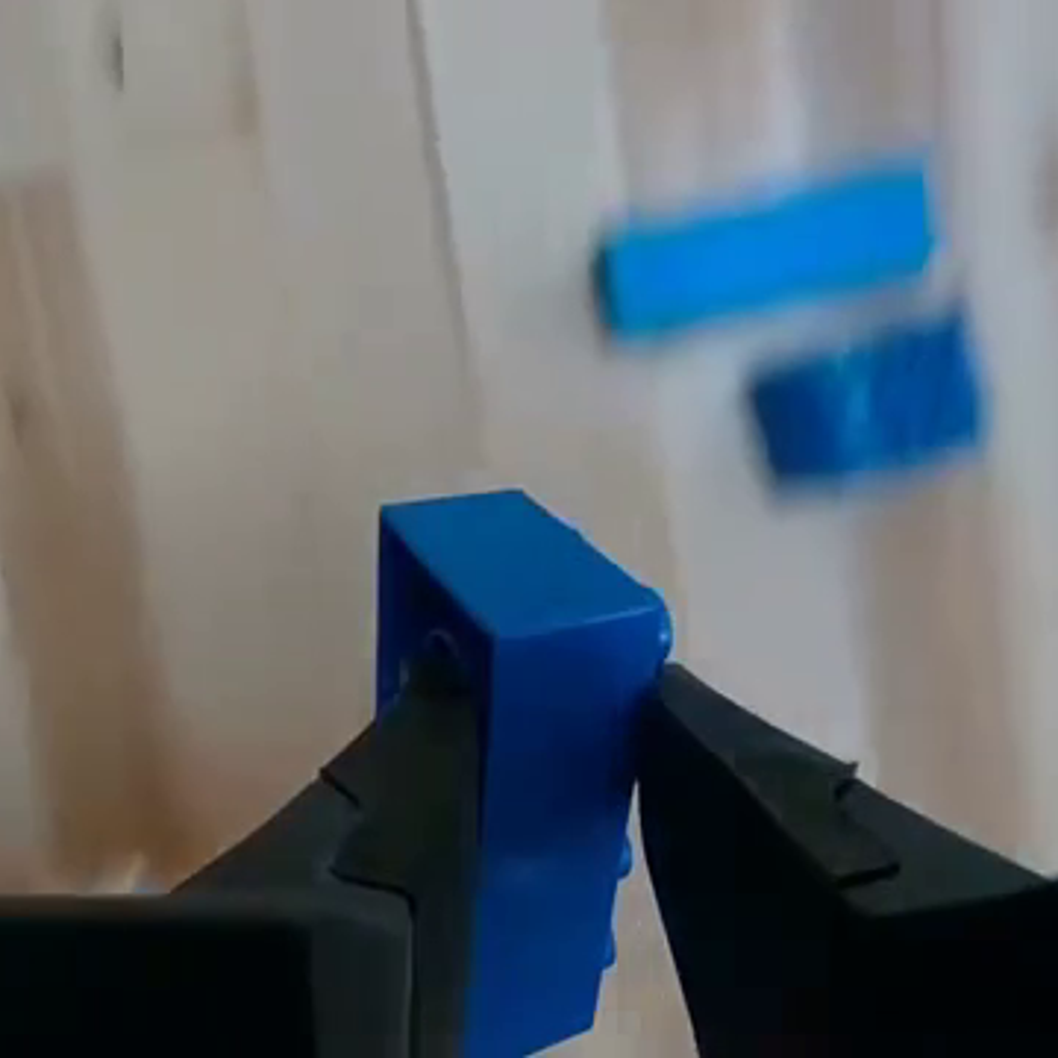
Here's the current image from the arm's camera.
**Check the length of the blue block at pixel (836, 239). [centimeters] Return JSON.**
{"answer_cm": 7.7}

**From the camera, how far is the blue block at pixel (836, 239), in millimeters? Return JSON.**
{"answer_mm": 218}

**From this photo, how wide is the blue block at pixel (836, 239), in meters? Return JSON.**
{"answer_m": 0.025}

